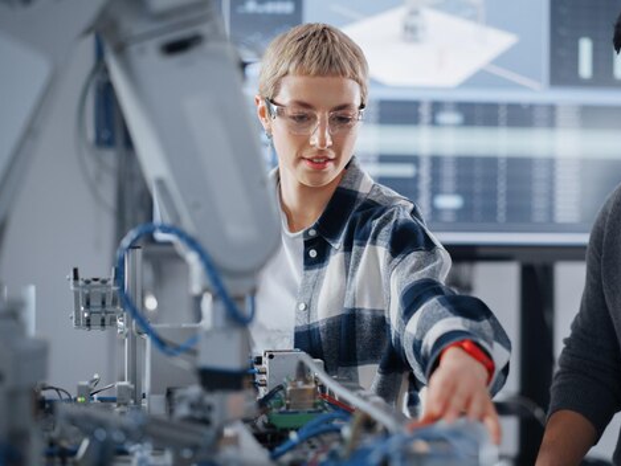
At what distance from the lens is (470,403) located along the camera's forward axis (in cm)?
102

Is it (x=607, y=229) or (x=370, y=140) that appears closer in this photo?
(x=607, y=229)

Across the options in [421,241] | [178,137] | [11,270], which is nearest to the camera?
[178,137]

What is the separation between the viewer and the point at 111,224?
9.63 feet

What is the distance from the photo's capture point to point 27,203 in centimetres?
286

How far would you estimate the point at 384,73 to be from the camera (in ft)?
9.36

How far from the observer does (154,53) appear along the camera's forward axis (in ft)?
3.18

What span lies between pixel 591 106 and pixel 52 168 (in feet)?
6.25

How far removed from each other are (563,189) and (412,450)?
231 centimetres

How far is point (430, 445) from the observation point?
2.83 feet

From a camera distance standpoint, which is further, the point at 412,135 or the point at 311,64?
the point at 412,135

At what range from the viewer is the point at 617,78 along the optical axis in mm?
2975

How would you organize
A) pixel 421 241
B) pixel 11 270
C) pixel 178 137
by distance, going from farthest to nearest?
pixel 11 270 → pixel 421 241 → pixel 178 137

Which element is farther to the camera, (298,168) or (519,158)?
(519,158)

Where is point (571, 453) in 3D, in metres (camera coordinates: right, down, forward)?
(0.50, 0.42, 1.59)

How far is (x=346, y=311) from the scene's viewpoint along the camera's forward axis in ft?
5.48

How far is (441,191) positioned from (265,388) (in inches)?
66.8

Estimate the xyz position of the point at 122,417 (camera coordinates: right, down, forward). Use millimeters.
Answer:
(-224, 220, 1009)

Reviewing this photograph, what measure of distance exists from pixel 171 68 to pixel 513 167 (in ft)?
7.15

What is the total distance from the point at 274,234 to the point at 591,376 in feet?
3.27

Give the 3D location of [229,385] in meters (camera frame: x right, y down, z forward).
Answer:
(-0.09, 0.18, 0.97)

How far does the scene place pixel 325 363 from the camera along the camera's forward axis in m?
1.65

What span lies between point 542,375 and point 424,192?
2.57ft
